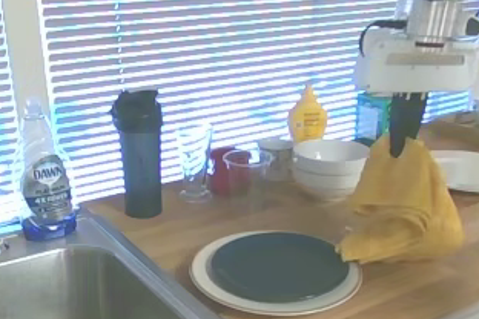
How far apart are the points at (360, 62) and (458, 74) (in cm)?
16.3
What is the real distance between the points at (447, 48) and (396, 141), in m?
0.147
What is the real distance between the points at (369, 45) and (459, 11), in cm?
12.8
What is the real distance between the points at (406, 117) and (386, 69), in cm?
9.0
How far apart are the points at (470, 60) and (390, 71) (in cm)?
13.8
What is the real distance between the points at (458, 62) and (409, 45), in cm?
9.8
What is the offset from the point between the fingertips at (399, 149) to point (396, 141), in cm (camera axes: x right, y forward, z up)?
-0.9, -1.2, 1.0
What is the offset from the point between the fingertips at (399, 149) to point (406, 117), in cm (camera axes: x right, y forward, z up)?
-0.3, -3.3, 4.3
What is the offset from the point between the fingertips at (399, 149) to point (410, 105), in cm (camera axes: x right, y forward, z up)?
0.1, -3.9, 6.0
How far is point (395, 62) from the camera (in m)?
0.852
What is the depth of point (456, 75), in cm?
89.5
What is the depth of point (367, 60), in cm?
83.9
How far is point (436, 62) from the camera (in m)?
0.876
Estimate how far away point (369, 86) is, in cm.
85.3
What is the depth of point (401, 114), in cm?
89.8
